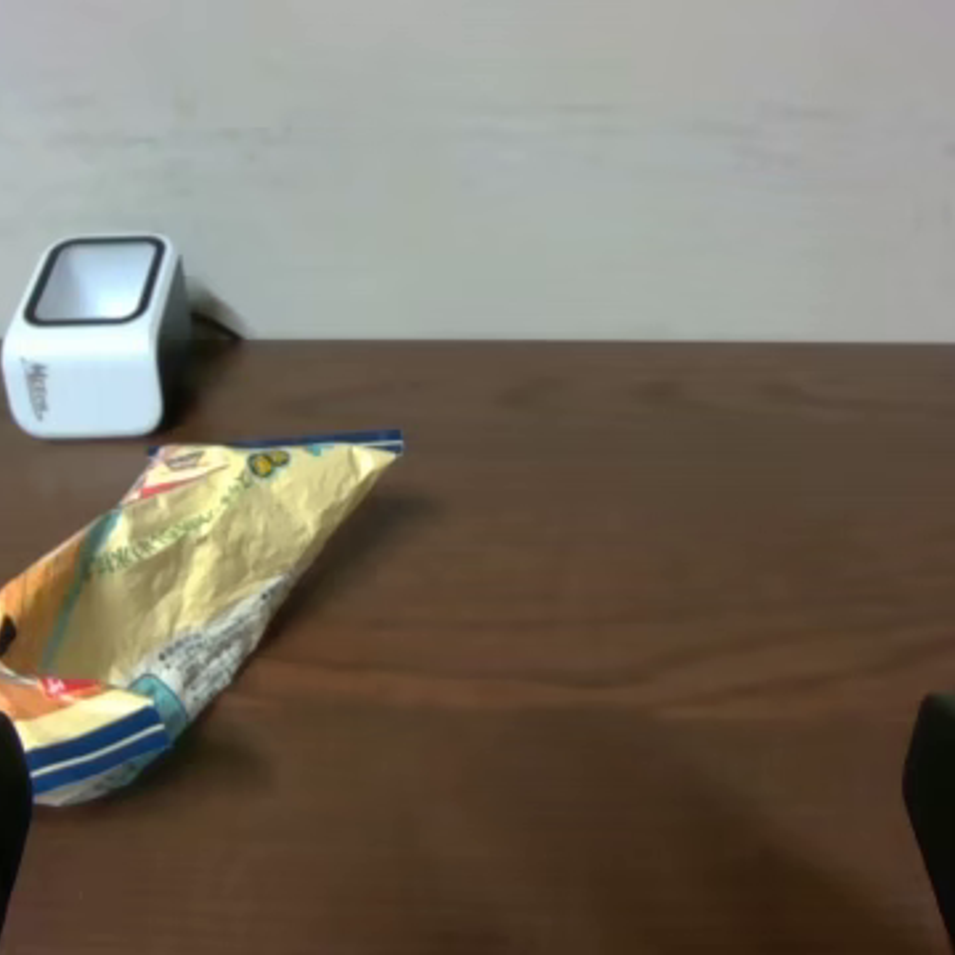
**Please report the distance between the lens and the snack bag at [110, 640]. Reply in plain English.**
Looks like 317 mm.

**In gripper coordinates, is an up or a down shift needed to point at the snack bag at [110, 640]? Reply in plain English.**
Shift down.

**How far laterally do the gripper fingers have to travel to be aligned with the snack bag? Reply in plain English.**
Best guess: 128 mm left.

